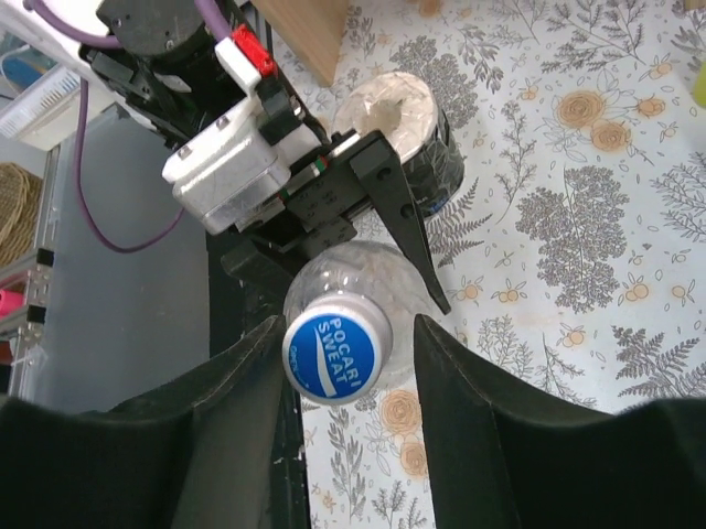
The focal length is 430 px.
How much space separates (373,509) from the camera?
0.383 metres

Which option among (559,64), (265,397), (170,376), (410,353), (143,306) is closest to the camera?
(265,397)

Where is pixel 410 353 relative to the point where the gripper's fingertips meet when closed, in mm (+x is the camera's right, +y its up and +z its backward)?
(24, -13, -19)

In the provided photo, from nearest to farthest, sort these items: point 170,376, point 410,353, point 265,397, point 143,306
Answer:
point 265,397 → point 410,353 → point 170,376 → point 143,306

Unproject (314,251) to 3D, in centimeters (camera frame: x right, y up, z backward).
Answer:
(-2.4, 1.1, -27.1)

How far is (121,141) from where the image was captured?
0.781 m

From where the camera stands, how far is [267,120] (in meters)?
0.162

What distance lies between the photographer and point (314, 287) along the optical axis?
0.550 feet

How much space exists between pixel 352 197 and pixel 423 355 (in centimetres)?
13.1

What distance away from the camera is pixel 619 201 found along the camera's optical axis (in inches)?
14.22

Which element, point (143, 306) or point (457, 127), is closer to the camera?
point (457, 127)

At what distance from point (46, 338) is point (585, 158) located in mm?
819

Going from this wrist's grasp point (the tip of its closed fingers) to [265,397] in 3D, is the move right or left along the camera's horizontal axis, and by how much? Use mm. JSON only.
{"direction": "left", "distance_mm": 21}

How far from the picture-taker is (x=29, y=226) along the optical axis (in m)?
0.860

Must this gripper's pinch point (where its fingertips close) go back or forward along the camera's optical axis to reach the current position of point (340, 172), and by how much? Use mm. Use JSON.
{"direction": "forward", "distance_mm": 67}

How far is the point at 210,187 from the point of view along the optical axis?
0.163m

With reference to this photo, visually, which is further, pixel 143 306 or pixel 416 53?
pixel 143 306

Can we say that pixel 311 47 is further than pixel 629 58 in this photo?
Yes

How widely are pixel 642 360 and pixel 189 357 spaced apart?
18.96 inches

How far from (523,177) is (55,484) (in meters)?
0.425

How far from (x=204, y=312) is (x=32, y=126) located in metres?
0.642

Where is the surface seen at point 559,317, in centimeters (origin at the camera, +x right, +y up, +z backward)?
(17.1, -4.0, -35.7)

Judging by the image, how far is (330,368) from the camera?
126mm

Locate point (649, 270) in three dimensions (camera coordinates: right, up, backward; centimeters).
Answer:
(23.2, -0.1, -33.7)

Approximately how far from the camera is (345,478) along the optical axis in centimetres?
40.3

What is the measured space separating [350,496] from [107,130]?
2.573ft

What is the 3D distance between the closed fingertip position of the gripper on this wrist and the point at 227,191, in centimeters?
6.9
